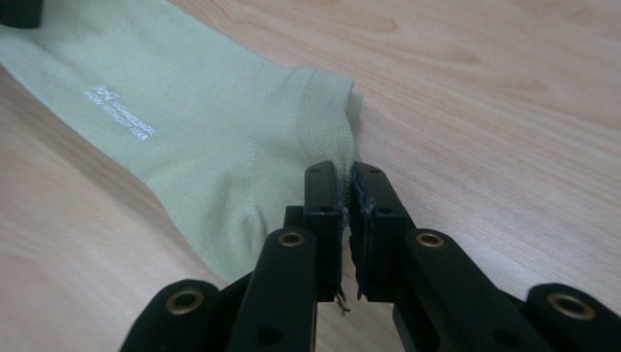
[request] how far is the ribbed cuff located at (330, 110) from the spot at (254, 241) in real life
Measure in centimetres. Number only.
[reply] 5.3
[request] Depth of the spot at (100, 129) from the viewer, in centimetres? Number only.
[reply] 15.1
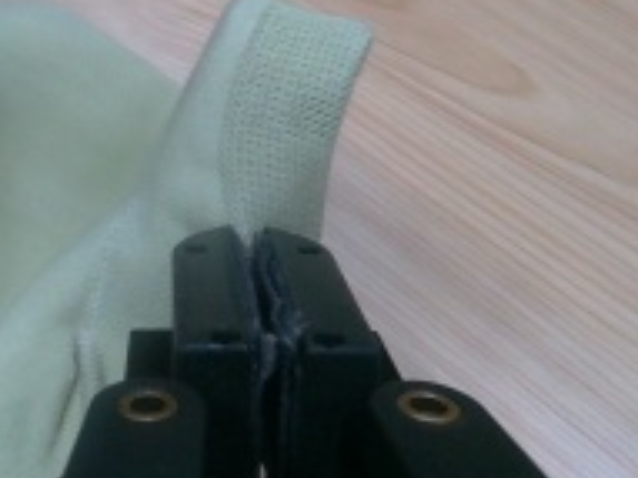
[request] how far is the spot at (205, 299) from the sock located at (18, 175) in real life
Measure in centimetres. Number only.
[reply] 9.5
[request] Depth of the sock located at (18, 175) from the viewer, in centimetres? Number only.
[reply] 15.8
